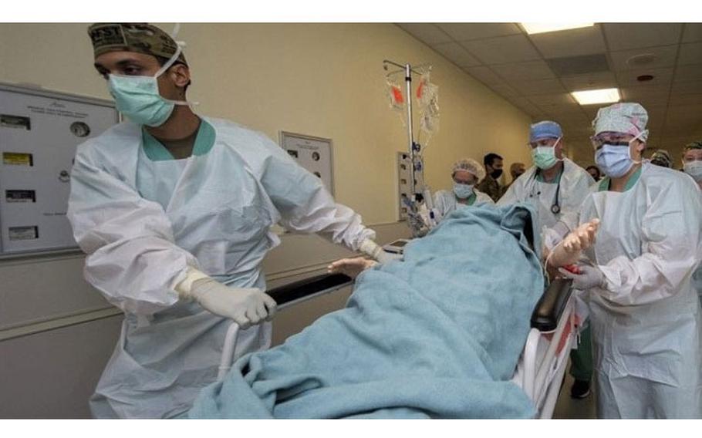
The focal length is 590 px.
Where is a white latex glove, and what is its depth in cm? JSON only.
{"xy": [233, 301], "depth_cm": 139.4}
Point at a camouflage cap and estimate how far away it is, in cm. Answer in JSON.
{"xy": [133, 39], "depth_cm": 157.4}
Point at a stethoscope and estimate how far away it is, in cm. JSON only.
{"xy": [558, 191], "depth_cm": 311.2}
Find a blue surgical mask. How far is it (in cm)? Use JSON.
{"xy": [143, 96], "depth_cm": 159.8}
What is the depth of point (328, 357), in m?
1.234
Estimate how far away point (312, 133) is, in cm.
290.8
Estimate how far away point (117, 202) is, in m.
1.517
